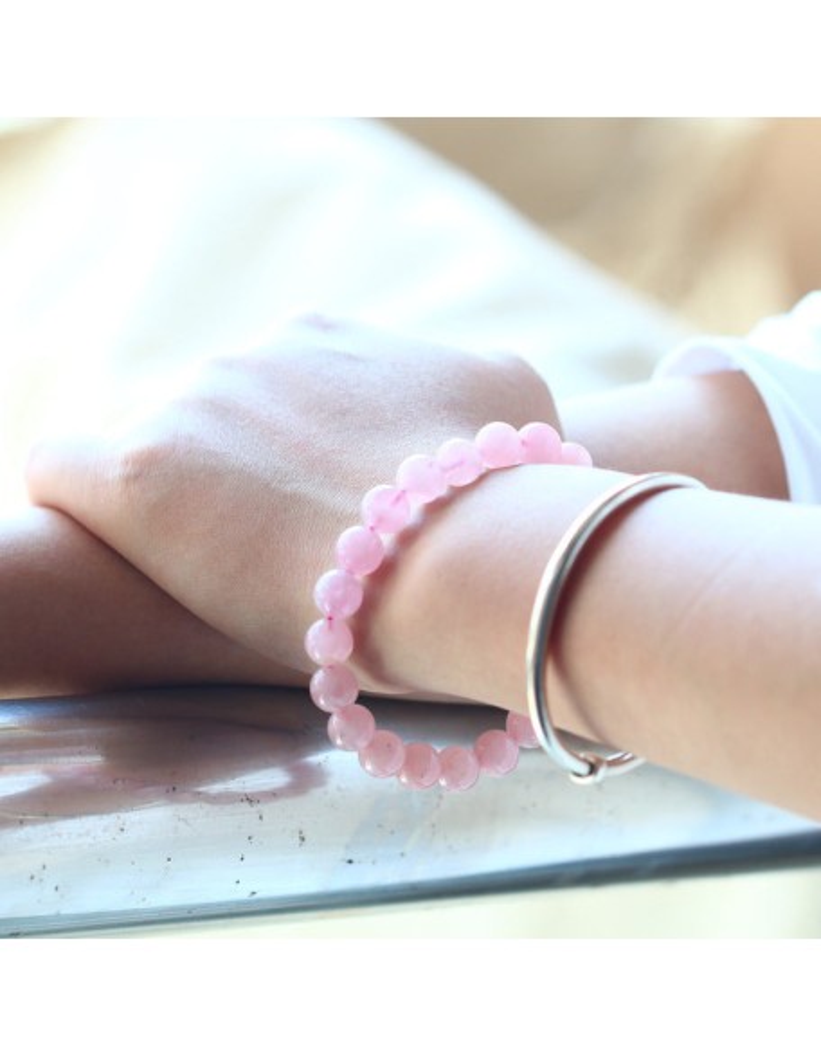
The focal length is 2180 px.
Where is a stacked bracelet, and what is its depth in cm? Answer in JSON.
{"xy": [369, 559], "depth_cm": 45.0}
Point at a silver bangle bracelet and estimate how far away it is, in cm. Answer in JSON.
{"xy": [548, 617], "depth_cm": 40.4}
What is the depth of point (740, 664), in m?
0.383
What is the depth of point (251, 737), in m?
0.473
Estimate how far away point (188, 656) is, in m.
0.496
